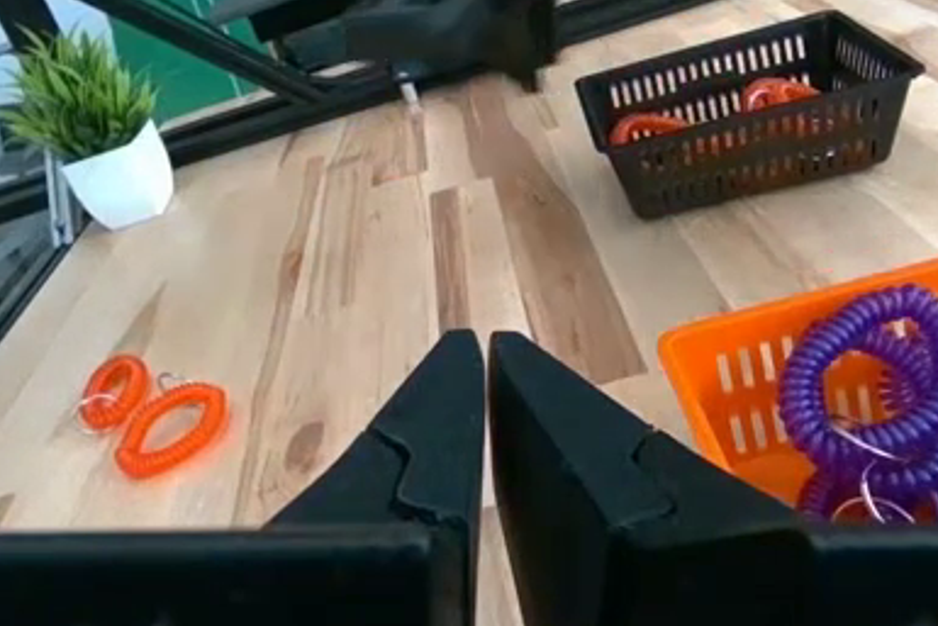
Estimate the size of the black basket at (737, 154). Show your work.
True size ≈ 15.0 cm
Opposite edges: (607, 153), (922, 69)
Size in the image = √((922 − 607)² + (153 − 69)²) = 326 px
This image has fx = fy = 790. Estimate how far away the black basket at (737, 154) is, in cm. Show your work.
Distance from the camera = focal length × true size / size in the image = 790 × 15.0 / 326 = 36.3 cm
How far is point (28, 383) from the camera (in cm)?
48.8
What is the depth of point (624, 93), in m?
0.487
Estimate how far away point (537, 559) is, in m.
0.078
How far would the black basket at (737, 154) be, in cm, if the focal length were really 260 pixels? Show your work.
Distance from the camera = focal length × true size / size in the image = 260 × 15.0 / 326 = 12.0 cm
